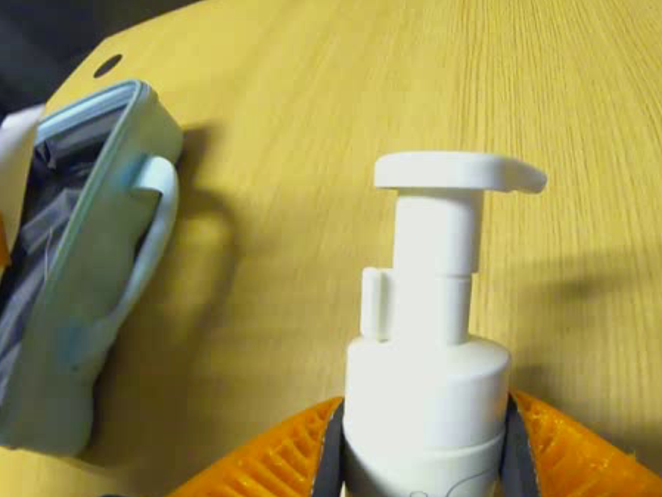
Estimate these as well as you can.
Q1. Can you tell if the spot at pixel (276,126) is more than 500 mm away from the camera? Return JSON.
A1. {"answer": false}

Q2. Can you tell if the white pump bottle seen at (423,406) is more than 60 mm away from the camera? Return JSON.
A2. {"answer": true}

Q3. Can you tell if the spot at pixel (134,99) is more than 100 mm away from the camera? Return JSON.
A3. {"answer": true}

Q4. Can you tell if the spot at pixel (435,244) is more than 58 mm away from the camera? Return JSON.
A4. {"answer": true}

Q5. Can you tell if the spot at pixel (571,285) is more than 400 mm away from the camera? Return JSON.
A5. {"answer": false}

